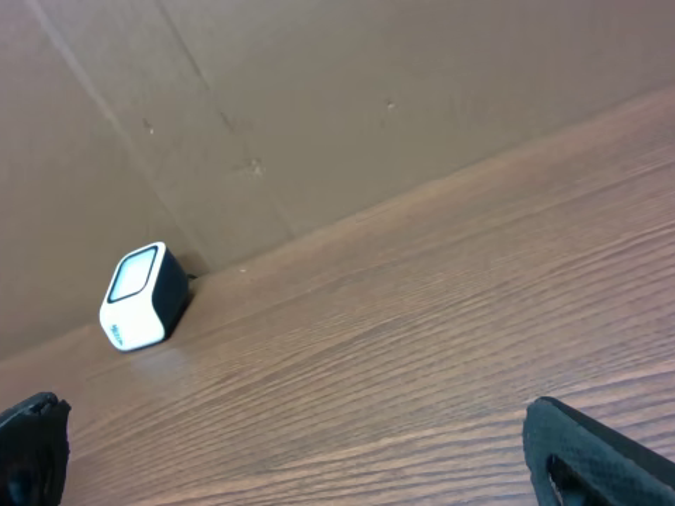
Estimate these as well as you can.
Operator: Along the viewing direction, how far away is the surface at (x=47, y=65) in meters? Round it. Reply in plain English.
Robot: 0.55 metres or so.
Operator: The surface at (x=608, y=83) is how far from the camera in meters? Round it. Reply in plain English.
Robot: Roughly 0.54 metres.
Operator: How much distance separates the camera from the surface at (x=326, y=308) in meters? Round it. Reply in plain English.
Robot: 0.47 metres.
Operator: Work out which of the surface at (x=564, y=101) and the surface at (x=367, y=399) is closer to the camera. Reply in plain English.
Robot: Should be the surface at (x=367, y=399).
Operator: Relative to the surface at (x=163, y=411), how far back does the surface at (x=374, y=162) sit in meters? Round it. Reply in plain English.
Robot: My estimate is 0.16 metres.
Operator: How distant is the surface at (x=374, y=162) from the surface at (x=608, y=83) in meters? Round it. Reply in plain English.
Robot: Roughly 0.28 metres in a straight line.
